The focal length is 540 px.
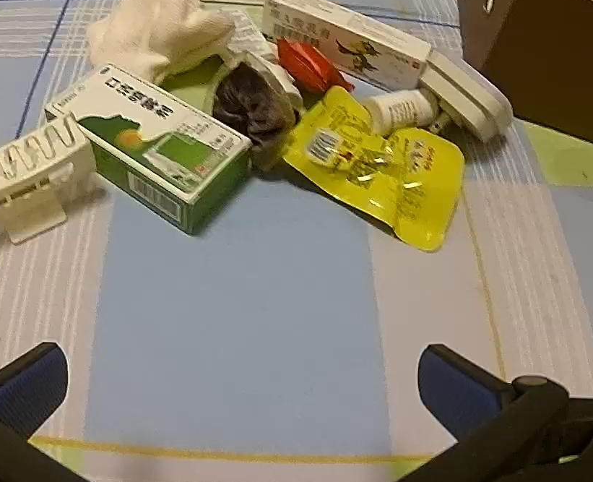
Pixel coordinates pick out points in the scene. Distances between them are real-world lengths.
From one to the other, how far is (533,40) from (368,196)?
165 millimetres

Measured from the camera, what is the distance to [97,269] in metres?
0.272

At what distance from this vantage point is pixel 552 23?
311 millimetres

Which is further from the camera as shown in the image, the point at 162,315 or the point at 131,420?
the point at 162,315

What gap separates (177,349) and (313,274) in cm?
8.3

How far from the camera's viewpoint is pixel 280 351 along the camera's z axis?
0.877 ft

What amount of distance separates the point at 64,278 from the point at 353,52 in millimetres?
245

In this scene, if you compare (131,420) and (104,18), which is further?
(104,18)

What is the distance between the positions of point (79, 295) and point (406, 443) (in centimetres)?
18.3

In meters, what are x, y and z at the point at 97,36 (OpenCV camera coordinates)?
(-0.135, -0.141, 0.335)

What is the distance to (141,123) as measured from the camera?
0.943 ft

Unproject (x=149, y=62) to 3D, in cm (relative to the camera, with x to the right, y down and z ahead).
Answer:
(-9.3, -11.4, 32.3)

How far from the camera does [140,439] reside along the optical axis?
0.233 meters

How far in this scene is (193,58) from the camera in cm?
33.2

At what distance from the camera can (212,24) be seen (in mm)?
317

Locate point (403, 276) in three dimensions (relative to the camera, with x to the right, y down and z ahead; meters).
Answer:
(0.060, 0.020, 0.301)

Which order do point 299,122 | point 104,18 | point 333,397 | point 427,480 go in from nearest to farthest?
point 427,480 < point 333,397 < point 299,122 < point 104,18

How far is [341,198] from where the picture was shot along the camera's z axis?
12.34 inches

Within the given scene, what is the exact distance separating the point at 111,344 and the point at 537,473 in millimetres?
227

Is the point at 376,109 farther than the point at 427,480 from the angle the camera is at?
Yes

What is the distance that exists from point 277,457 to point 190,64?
24.6 cm

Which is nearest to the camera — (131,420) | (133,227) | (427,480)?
(427,480)

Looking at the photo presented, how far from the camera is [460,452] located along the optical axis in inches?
2.95
